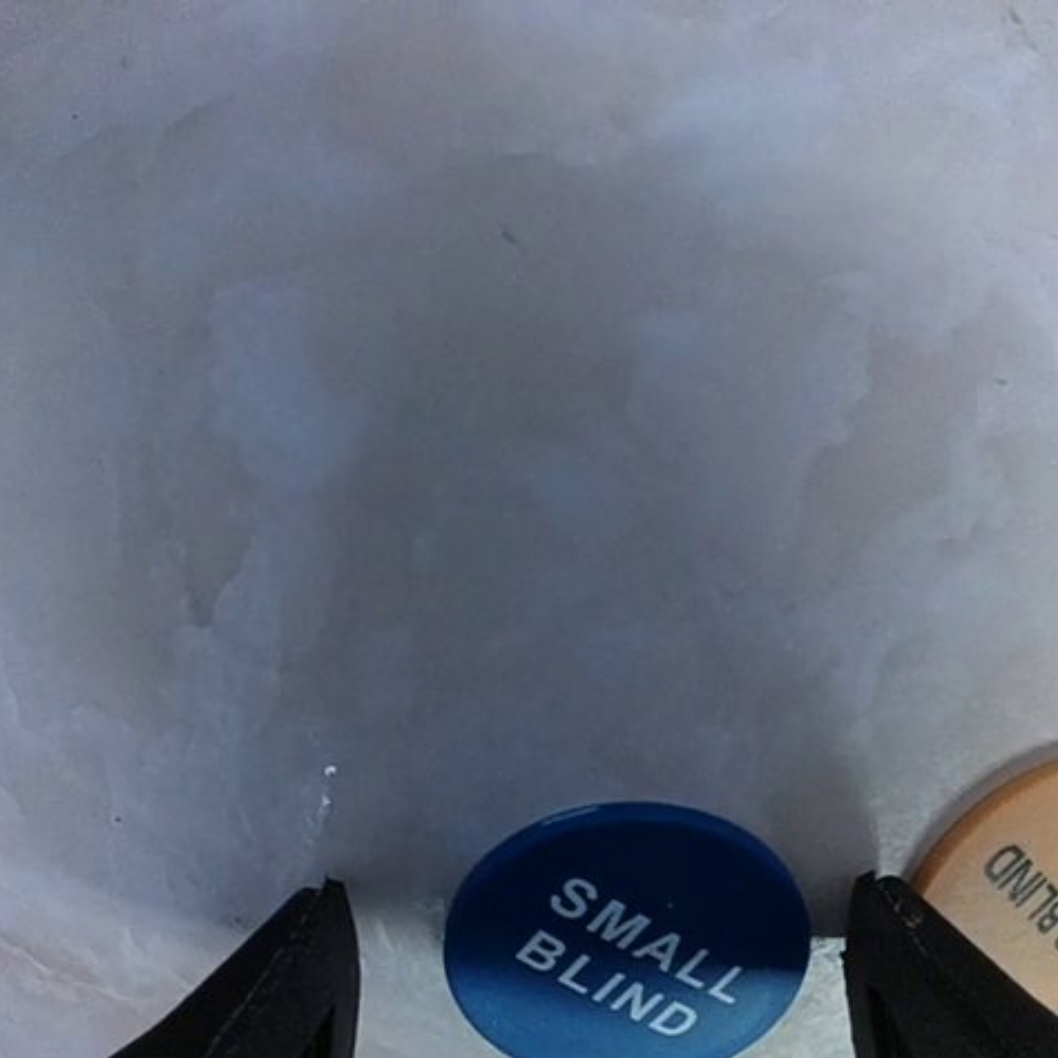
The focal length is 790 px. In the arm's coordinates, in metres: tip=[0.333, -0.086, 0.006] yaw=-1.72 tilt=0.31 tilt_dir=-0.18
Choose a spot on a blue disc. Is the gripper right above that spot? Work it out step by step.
Blue disc: pixel (628, 936)
Where the gripper would land: (598, 927)
Error right in the image ≈ 0.004 m
Error up in the image ≈ 0.002 m
Image right, in the arm's axes = (cos(yaw), sin(yaw)) = (cos(-1.72), sin(-1.72)) = (-0.149, -0.989)
Image up, in the arm's axes = (-sin(yaw), cos(yaw)) = (0.989, -0.149)
Move = error right * image right + error up * image up = 0.004 * (-0.149, -0.989) + 0.002 * (0.989, -0.149) = (0.001, -0.004) m
New position = tip + move = (0.333, -0.086) + (0.001, -0.004) = (0.334, -0.090) m
Distance to move = sqrt(0.001^2 + (-0.004)^2) = 0.004 m
Lined up (within 0.02 m)? 0.004 < 0.02, so yes
